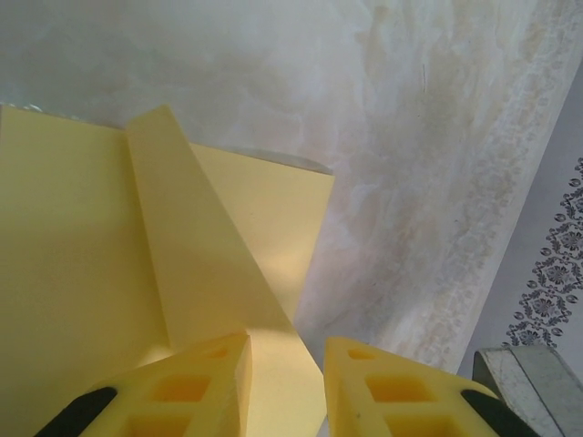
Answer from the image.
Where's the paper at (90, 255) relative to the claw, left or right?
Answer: left
